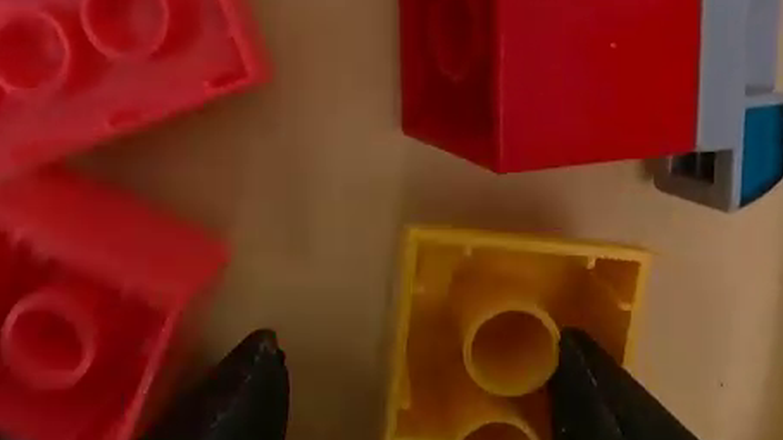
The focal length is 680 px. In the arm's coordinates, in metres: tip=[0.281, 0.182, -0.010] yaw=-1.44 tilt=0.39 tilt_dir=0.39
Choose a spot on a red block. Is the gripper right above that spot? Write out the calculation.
Red block: pixel (604, 30)
Going straight down, the gripper lands at: (417, 357)
Error right in the image ≈ 0.024 m
Error up in the image ≈ 0.046 m
Image right, in the arm's axes = (cos(yaw), sin(yaw)) = (cos(-1.44), sin(-1.44)) = (0.130, -0.991)
Image up, in the arm's axes = (-sin(yaw), cos(yaw)) = (0.991, 0.130)
Move = error right × image right + error up × image up = 0.024 × (0.130, -0.991) + 0.046 × (0.991, 0.130) = (0.049, -0.018) m
Target = tip + move = (0.281, 0.182) + (0.049, -0.018) = (0.330, 0.164) m
Length of the move = √(0.049² + (-0.018)²) = 0.052 m
Lined up (within 0.02 m)? 0.052 ≥ 0.02, so no
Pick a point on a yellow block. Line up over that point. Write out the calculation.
Yellow block: pixel (426, 282)
Going straight down, the gripper lands at: (417, 357)
Error right in the image ≈ 0.001 m
Error up in the image ≈ 0.011 m
Image right, in the arm's axes = (cos(yaw), sin(yaw)) = (cos(-1.44), sin(-1.44)) = (0.130, -0.991)
Image up, in the arm's axes = (-sin(yaw), cos(yaw)) = (0.991, 0.130)
Move = error right × image right + error up × image up = 0.001 × (0.130, -0.991) + 0.011 × (0.991, 0.130) = (0.011, 0.000) m
Target = tip + move = (0.281, 0.182) + (0.011, 0.000) = (0.292, 0.182) m
Length of the move = √(0.011² + 0.000²) = 0.011 m
Lined up before the move (within 0.02 m)? 0.011 < 0.02, so yes
